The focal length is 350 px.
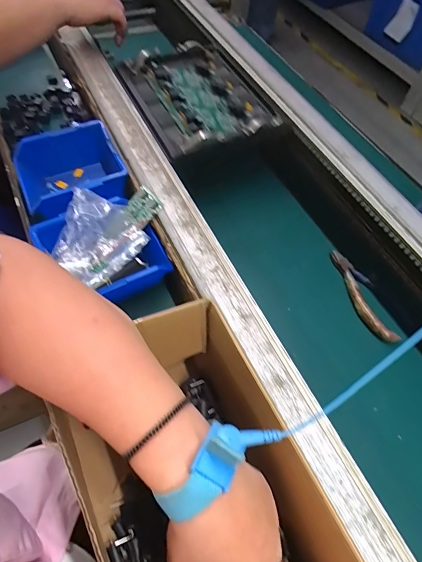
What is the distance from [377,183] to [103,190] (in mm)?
363

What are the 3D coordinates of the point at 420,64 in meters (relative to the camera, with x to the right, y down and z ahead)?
(0.892, -0.925, 1.508)

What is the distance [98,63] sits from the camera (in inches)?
23.37

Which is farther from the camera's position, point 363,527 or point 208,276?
point 208,276

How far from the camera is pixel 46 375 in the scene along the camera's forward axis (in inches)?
8.06

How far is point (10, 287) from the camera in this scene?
0.675ft

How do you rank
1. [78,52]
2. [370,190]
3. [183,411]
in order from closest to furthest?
[183,411] < [370,190] < [78,52]

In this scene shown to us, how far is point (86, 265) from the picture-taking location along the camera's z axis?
403mm

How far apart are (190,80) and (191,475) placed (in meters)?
0.587

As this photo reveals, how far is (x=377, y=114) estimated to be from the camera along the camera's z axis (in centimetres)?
155.4

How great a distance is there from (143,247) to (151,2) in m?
0.743

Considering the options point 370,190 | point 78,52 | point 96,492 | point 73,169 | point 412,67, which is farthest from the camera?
point 412,67

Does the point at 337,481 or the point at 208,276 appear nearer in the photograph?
the point at 337,481

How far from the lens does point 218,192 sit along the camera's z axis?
1.709 ft

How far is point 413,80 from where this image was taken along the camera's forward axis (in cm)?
154.7

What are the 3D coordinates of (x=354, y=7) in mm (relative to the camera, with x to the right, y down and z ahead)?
(663, -1264, 1634)

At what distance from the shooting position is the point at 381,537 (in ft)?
0.900

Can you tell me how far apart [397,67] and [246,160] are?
155.0 cm

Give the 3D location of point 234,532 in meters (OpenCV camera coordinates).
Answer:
(0.014, 0.147, 0.207)

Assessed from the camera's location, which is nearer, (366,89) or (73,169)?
(73,169)

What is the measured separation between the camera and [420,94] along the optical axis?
1.550 meters

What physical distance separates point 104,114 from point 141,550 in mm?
522

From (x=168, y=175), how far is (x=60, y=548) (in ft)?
1.343
